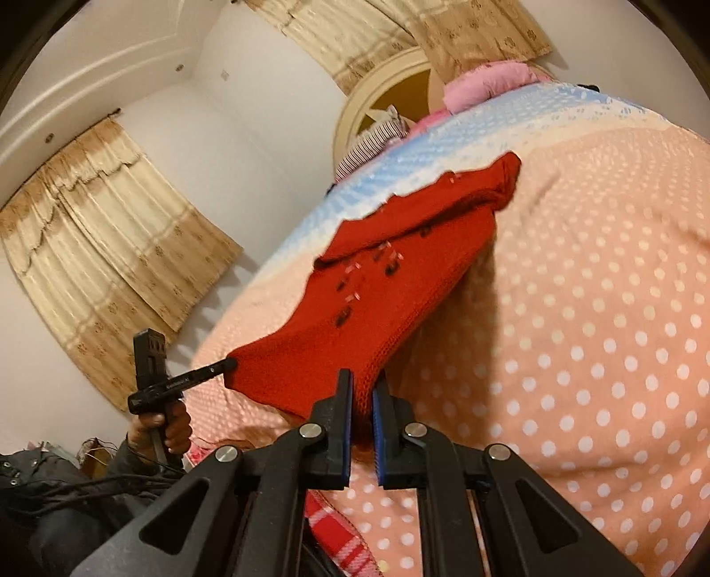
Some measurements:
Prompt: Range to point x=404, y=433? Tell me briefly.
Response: Maybe 7.7 cm.

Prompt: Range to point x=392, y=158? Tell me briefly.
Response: Maybe 112.6 cm.

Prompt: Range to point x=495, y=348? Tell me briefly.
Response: Maybe 18.9 cm.

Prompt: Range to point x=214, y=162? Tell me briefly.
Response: Maybe 196.8 cm.

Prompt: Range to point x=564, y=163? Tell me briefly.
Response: Maybe 26.2 cm.

